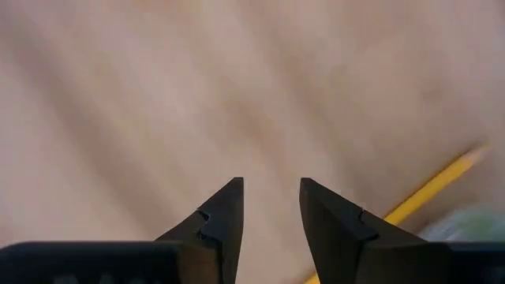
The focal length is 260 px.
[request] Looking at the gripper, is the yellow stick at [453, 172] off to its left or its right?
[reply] right
